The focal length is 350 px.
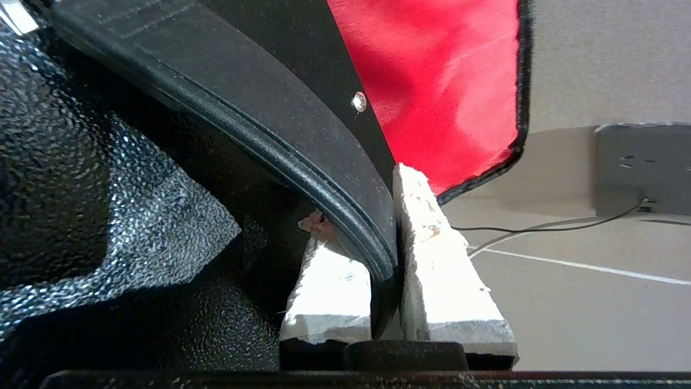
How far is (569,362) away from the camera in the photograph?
21.58 inches

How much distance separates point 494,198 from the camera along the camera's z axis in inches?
17.48

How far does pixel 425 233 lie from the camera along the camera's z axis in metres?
0.091

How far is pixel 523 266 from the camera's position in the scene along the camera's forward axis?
0.605 m

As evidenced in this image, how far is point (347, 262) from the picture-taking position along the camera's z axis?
0.282 ft

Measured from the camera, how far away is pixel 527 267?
600 mm
